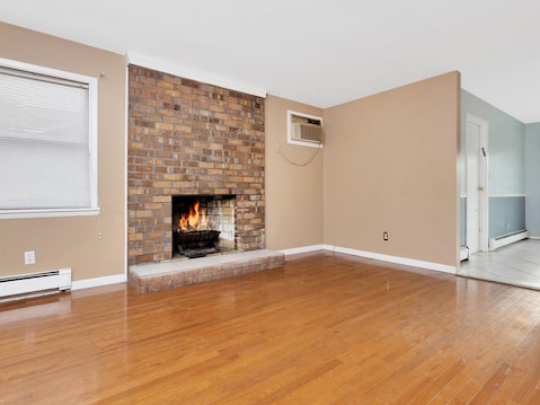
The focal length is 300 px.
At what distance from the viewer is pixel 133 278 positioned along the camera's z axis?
3.35 meters

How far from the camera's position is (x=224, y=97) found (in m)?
4.23

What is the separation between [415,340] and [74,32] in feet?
13.2

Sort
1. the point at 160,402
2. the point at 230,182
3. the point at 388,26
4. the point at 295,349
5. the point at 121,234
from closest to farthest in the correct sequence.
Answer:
the point at 160,402
the point at 295,349
the point at 388,26
the point at 121,234
the point at 230,182

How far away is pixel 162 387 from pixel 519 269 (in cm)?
441

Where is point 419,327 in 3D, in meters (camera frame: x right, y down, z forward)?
(1.13, 0.94, 2.27)

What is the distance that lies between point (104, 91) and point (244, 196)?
213 centimetres

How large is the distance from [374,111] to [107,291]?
4257 mm

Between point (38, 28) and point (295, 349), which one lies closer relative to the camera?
point (295, 349)

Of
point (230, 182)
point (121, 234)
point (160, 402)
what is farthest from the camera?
point (230, 182)

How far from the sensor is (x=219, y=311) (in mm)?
2670

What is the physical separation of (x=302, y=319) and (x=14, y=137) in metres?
3.12

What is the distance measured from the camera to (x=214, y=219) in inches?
186

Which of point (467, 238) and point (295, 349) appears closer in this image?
point (295, 349)

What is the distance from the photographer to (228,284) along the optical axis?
3450 millimetres

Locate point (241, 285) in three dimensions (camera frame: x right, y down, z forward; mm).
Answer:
(-298, 907, 3393)

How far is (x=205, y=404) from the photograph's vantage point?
1.51 m

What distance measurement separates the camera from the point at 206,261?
12.5ft

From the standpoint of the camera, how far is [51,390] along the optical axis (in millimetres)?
1651

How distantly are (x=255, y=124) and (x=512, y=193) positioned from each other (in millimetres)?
5510

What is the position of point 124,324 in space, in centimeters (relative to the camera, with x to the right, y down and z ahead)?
(-112, 94, 245)

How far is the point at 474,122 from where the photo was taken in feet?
15.6
